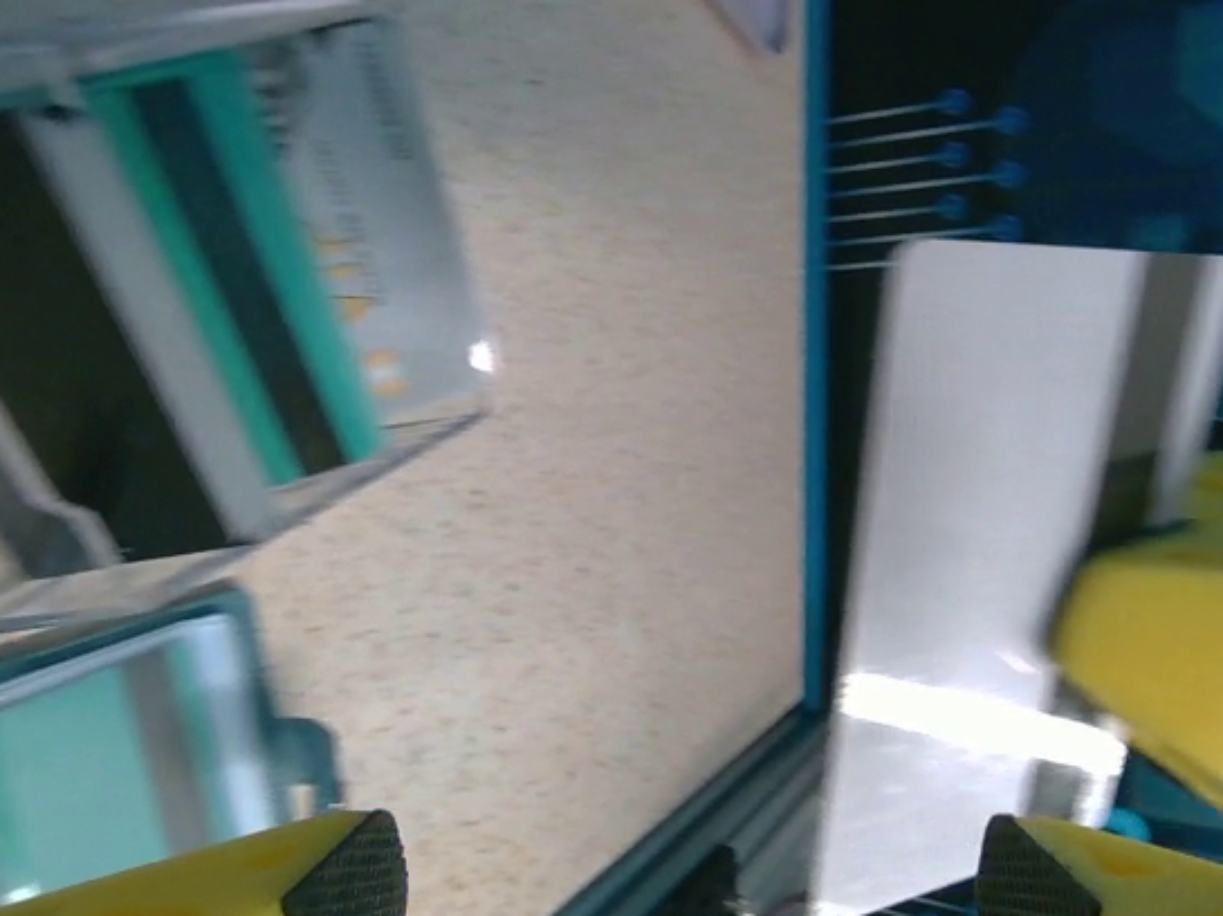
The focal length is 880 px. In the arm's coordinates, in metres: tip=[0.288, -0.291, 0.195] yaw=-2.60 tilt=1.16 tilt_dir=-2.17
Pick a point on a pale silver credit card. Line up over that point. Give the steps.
Pale silver credit card: pixel (997, 564)
Where the gripper would land: left of the image
Error right in the image ≈ 0.031 m
Error up in the image ≈ 0.030 m
Image right, in the arm's axes = (cos(yaw), sin(yaw)) = (cos(-2.60), sin(-2.60)) = (-0.857, -0.516)
Image up, in the arm's axes = (-sin(yaw), cos(yaw)) = (0.516, -0.857)
Move = error right × image right + error up × image up = 0.031 × (-0.857, -0.516) + 0.030 × (0.516, -0.857) = (-0.011, -0.042) m
New position = tip + move = (0.288, -0.291) + (-0.011, -0.042) = (0.277, -0.333) m
Length of the move = √((-0.011)² + (-0.042)²) = 0.043 m
Lined up to begin with (within 0.02 m)? 0.043 ≥ 0.02, so no
